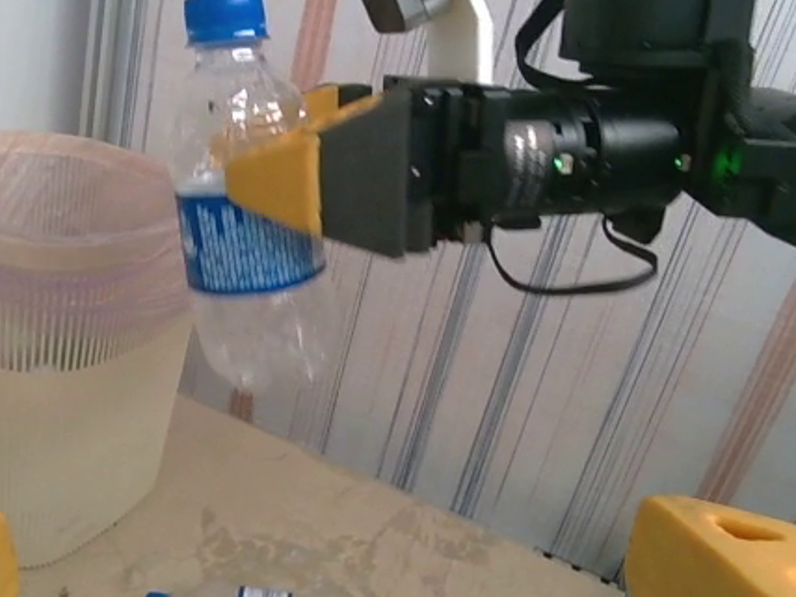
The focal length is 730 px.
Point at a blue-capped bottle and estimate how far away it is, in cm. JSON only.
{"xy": [255, 272], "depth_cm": 28.3}
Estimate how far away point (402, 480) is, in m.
0.86
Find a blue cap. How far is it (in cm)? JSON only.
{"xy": [218, 17], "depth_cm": 27.1}
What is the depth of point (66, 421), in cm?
56.4
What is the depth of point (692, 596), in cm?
7.9
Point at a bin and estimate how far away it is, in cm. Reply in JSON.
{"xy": [32, 324], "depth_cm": 51.1}
